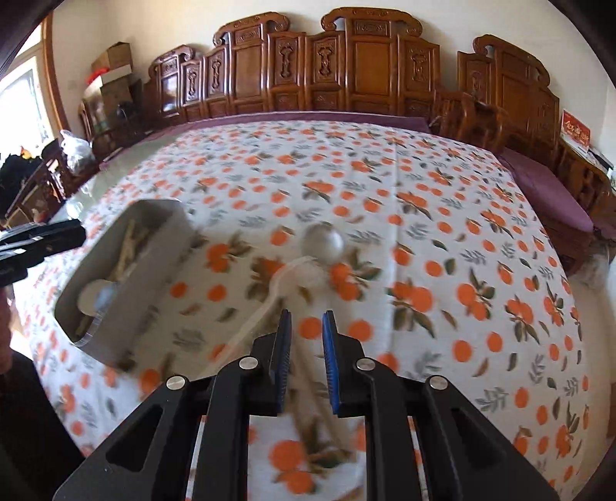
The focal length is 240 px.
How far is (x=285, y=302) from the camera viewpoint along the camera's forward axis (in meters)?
0.217

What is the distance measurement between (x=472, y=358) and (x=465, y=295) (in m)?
0.069

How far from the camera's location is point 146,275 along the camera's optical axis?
0.205 metres

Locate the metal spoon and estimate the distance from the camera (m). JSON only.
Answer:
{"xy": [322, 240], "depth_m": 0.254}

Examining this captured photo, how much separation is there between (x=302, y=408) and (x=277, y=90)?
1434 millimetres

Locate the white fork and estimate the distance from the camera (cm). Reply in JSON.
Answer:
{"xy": [261, 313], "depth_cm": 21.0}

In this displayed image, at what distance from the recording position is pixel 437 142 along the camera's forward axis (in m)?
0.477

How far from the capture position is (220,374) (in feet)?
0.229

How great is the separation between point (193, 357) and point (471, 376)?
0.805 feet

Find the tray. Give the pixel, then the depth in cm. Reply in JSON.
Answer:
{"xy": [153, 269], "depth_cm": 21.6}

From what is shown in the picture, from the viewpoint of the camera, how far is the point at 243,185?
1.201ft

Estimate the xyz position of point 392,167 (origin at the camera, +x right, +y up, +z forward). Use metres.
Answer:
(0.153, 0.164, 0.378)

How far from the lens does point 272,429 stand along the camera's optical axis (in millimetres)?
142

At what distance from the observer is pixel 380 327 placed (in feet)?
0.633

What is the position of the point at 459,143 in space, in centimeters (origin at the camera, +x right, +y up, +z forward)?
(41.1, 31.2, 48.3)

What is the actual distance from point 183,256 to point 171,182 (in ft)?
0.846

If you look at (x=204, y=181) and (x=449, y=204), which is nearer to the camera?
(x=449, y=204)

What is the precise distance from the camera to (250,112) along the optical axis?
1210 mm

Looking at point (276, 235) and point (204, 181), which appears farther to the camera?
point (204, 181)

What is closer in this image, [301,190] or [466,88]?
[301,190]
